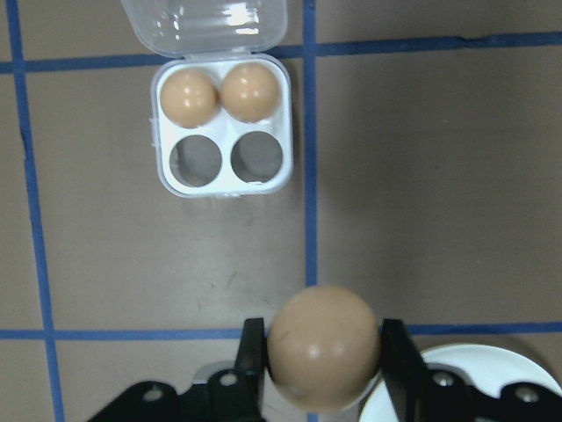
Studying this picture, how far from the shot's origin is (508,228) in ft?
1.114

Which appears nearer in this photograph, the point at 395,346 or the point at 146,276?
the point at 395,346

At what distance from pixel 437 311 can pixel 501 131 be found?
6.29 inches

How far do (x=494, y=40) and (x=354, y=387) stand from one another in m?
0.298

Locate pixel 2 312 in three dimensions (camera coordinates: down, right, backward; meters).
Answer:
(0.093, -0.260, -0.373)

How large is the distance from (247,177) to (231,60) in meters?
0.089

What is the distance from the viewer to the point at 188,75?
0.288 metres

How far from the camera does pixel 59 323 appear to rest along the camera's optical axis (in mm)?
372

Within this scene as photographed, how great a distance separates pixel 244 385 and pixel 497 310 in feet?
1.033

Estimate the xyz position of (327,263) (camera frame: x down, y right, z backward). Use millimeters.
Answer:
(45, 37, -352)

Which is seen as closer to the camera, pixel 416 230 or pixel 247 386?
pixel 247 386

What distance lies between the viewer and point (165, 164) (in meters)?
0.321

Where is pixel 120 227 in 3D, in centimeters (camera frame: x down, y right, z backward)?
(1.4, -14.3, -35.5)

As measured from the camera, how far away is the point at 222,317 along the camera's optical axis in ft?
1.194

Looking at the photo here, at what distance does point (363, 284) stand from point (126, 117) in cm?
24.6

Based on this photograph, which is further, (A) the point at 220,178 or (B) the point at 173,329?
(B) the point at 173,329

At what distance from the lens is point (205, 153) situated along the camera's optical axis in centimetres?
32.8

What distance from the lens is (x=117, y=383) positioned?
14.92 inches

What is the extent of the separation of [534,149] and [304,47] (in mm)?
204

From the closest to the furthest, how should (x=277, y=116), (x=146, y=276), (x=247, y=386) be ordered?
1. (x=247, y=386)
2. (x=277, y=116)
3. (x=146, y=276)

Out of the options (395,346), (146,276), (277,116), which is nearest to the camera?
(395,346)

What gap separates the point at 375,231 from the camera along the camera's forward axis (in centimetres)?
34.5

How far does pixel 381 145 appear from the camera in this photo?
0.334m
